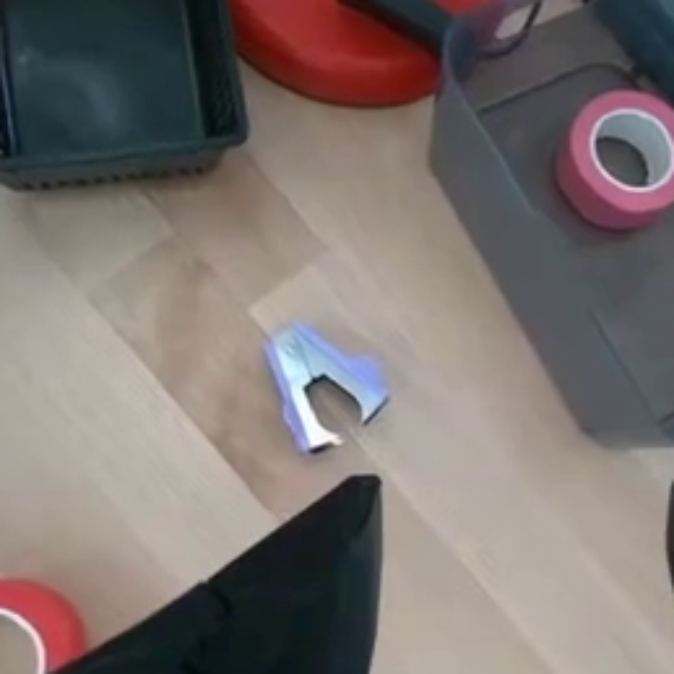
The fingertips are 26.3 cm off the tabletop.
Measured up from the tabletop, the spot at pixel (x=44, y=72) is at 0.0 cm.
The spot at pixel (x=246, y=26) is 2.0 cm above the tabletop.
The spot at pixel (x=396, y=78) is 2.1 cm above the tabletop.
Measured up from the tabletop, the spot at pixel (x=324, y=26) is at 2.8 cm.
